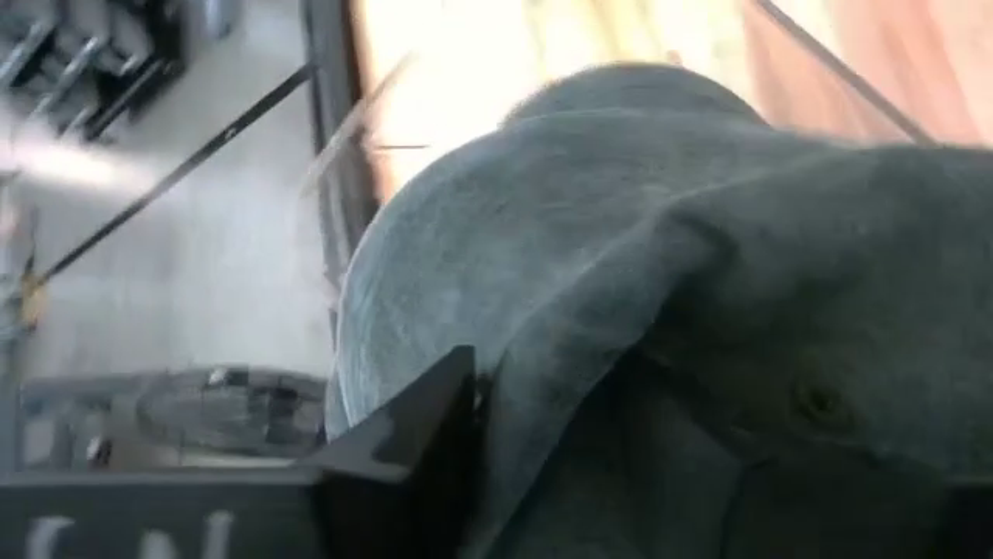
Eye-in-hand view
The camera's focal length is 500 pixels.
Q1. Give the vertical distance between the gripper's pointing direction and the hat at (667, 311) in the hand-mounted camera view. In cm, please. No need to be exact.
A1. 2 centimeters up.

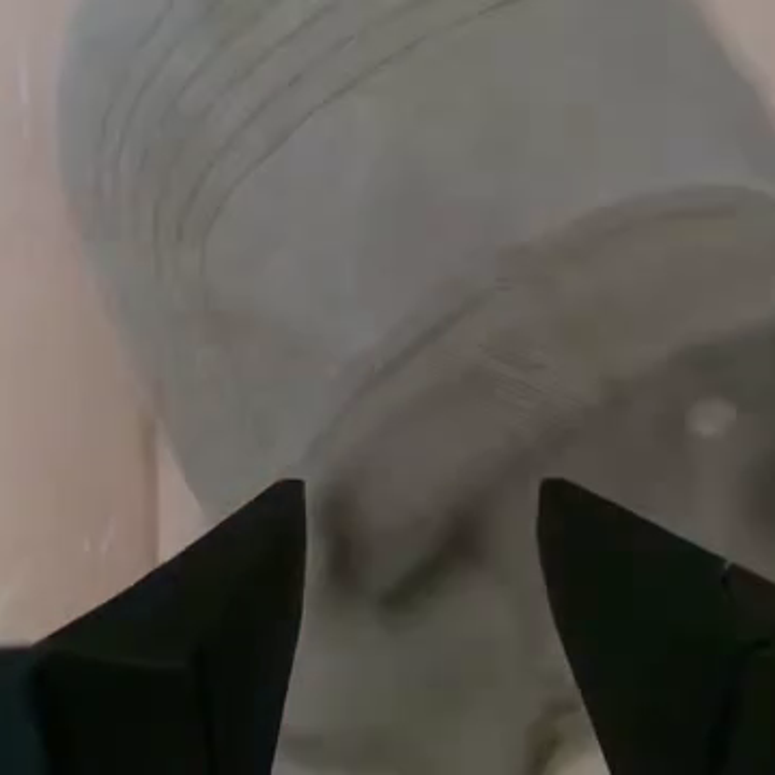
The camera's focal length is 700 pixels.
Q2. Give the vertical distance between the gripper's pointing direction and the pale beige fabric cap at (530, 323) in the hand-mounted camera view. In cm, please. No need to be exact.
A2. 2 centimeters up.

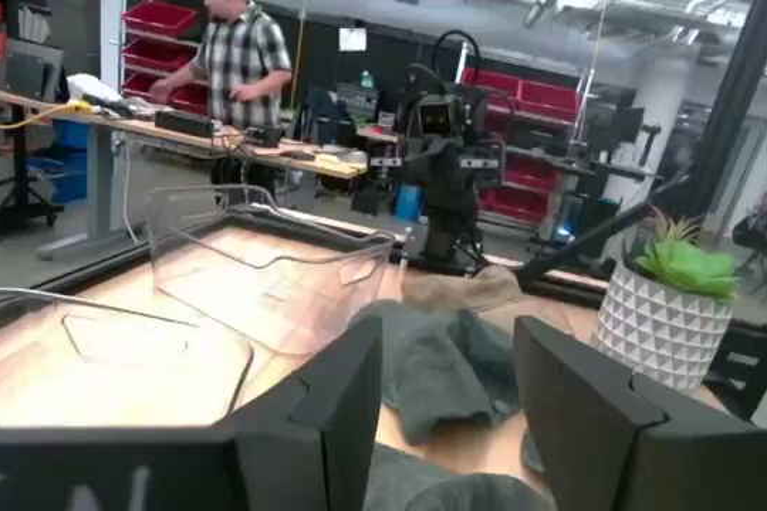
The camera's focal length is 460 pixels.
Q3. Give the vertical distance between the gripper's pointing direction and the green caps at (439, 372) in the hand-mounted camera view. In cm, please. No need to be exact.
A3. 17 centimeters down.

